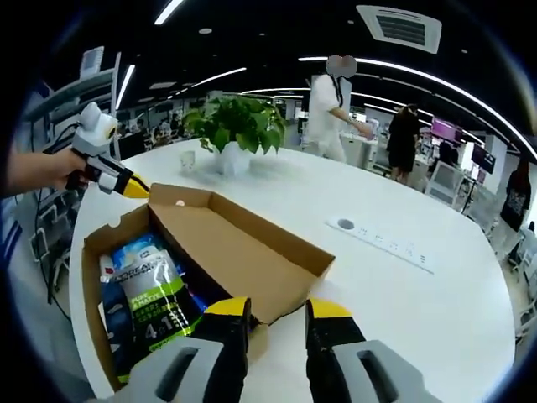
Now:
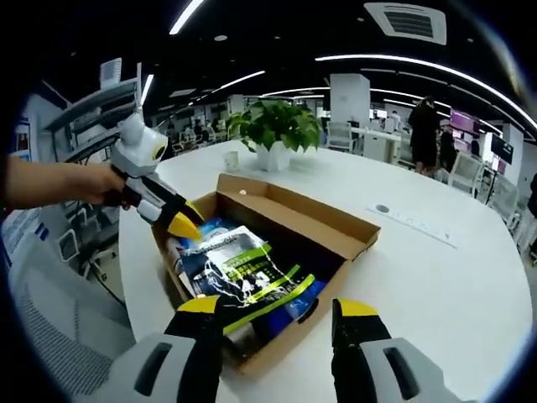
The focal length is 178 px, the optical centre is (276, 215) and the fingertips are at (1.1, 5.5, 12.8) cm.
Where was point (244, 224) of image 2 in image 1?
[168, 248]
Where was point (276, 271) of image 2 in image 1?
[181, 318]
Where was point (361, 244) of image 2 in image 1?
[307, 278]
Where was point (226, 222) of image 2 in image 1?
[157, 240]
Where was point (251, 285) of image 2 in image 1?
[154, 332]
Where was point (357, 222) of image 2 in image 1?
[307, 248]
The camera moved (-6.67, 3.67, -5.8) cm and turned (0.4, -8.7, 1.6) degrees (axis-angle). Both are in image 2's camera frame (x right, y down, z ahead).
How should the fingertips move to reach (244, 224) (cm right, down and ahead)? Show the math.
In image 1: (168, 248)
Lens distortion: too large to triangulate
Depth ≈ 31.2 cm
Right of the camera = (x − centre x) × depth / focal length = (244 − 276) × 31.2 / 178 = -5.6 cm
Down from the camera = (y − centre y) × depth / focal length = (224 − 215) × 31.2 / 178 = 1.6 cm
From the fingertips = (right, down, depth) − fingertips = (-5.6, 1.6, 31.2) − (1.1, 5.5, 12.8) = (-6.7, -3.9, 18.4) cm
Would the fingertips close on that exact spot? no
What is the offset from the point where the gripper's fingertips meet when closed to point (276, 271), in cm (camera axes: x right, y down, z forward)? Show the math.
In image 1: (181, 318)
Lens distortion: too large to triangulate
Depth ≈ 20.2 cm
Right of the camera ≈ 0.0 cm
Down from the camera ≈ 6.6 cm
From the fingertips = (right, down, depth) − fingertips = (0.0, 6.6, 20.2) − (1.1, 5.5, 12.8) = (-1.1, 1.1, 7.4) cm
Would the fingertips close on that exact spot? no
